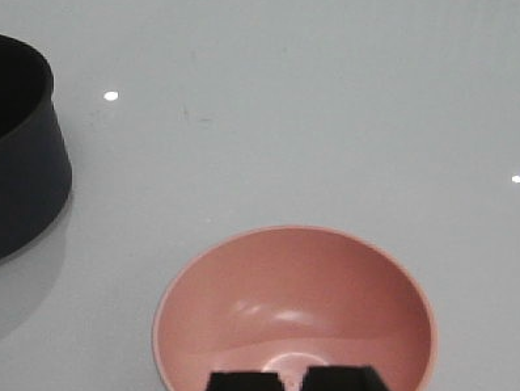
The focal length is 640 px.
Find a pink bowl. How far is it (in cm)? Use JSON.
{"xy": [279, 299], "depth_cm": 39.4}
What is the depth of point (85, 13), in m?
0.681
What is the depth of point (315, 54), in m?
0.618
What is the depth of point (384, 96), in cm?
56.6
